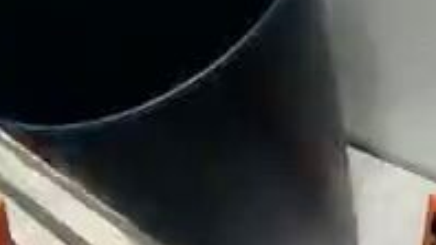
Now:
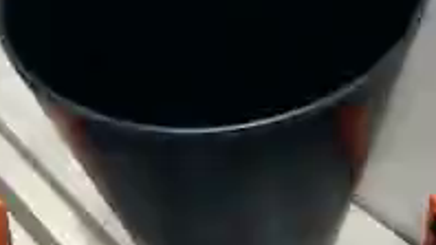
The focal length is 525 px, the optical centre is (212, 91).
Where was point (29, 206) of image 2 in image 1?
[81, 233]
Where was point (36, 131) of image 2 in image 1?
hidden
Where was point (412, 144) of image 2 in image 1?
[406, 85]
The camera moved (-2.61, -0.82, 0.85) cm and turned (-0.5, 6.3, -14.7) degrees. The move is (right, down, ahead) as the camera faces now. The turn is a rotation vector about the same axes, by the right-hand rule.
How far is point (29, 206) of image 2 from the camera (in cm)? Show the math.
Same point in image 1: (81, 233)
Lens distortion: small
Corrected for the turn = (81, 233) rotated by (0.5, -6.3, 14.7) degrees = (-14, 187)
Parallax in x = -14 - 29 = -43 px
Pixels from centre = -14 - 212 = -226 px
Depth = (focal length * move right - pixels from centre * move ahead) / parallax = (525 * (-2.61) - (-226) * 0.85) / (-43) = (-1370.25 - (-192.1)) / (-43) = -1178.15 / (-43) = 27.4 cm
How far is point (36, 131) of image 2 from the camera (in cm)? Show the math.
Same point in image 1: hidden, so can't triangulate
Depth by eye ~ 29.7 cm
